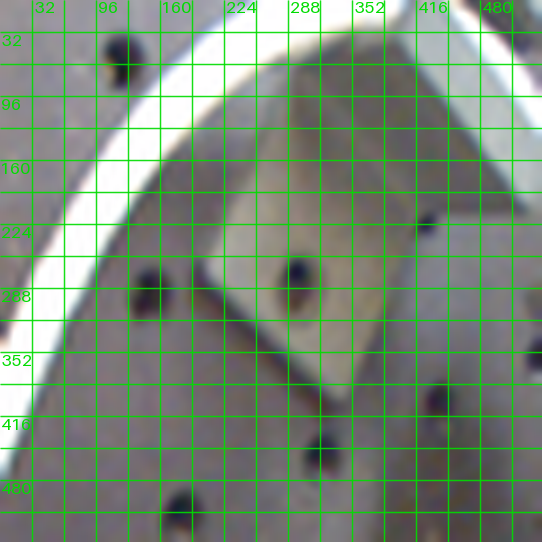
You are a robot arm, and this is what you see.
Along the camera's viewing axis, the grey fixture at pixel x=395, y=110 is 12.8 centimetres out.
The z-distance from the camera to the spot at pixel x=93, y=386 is 12.4 centimetres.
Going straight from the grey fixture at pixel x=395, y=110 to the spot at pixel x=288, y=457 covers 4.2 centimetres.
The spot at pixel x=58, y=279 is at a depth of 10.7 centimetres.
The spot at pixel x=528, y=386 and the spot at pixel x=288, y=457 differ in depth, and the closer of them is the spot at pixel x=288, y=457.
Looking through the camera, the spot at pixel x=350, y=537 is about 14.6 centimetres away.
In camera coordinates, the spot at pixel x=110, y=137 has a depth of 12.4 centimetres.
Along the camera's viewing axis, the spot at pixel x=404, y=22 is 11.5 centimetres out.
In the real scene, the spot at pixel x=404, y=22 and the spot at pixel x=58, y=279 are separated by 4.8 centimetres, point to point.
